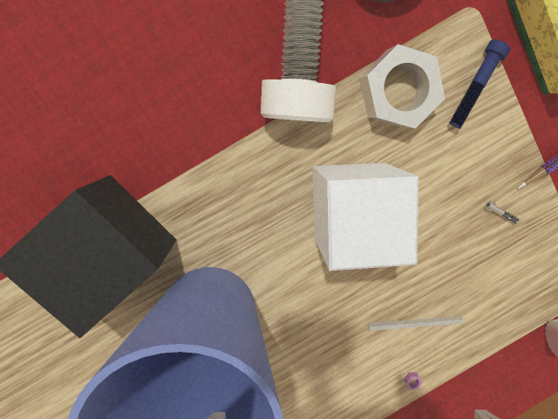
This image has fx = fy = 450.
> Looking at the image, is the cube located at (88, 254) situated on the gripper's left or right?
left
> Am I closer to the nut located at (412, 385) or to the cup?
cup
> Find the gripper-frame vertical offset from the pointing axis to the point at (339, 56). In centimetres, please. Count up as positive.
+14.5
